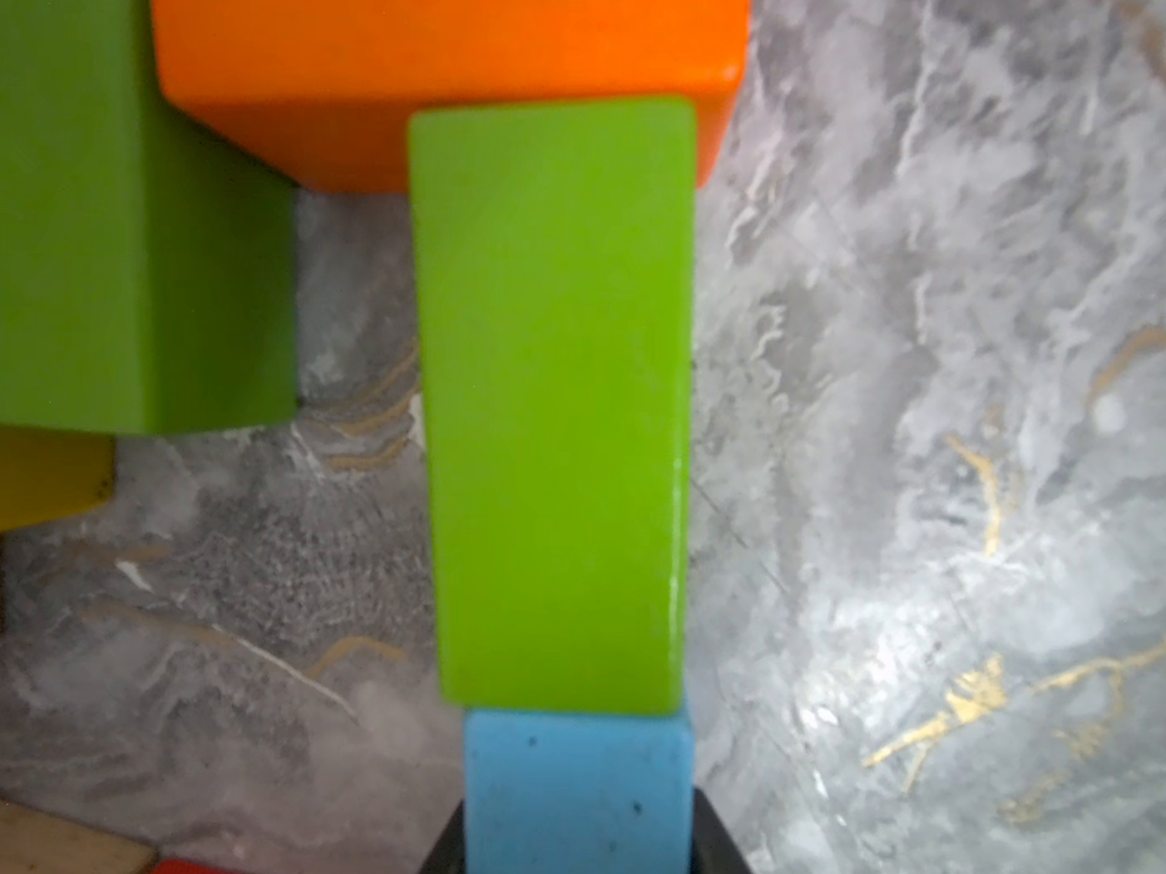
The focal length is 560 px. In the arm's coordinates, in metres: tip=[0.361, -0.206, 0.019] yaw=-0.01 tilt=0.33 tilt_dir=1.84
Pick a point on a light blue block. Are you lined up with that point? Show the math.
Light blue block: pixel (576, 785)
Spot straight below the gripper: (582, 813)
Offset right in the image ≈ 0.002 m
Offset up in the image ≈ 0.021 m
Image right, in the arm's axes = (cos(yaw), sin(yaw)) = (cos(-0.01), sin(-0.01)) = (1.000, -0.010)
Image up, in the arm's axes = (-sin(yaw), cos(yaw)) = (0.010, 1.000)
Move = offset right × image right + offset up × image up = 0.002 × (1.000, -0.010) + 0.021 × (0.010, 1.000) = (0.002, 0.021) m
New position = tip + move = (0.361, -0.206) + (0.002, 0.021) = (0.363, -0.185) m
Distance to move = √(0.002² + 0.021²) = 0.021 m
Lined up (within 0.02 m)? 0.021 ≥ 0.02, so no
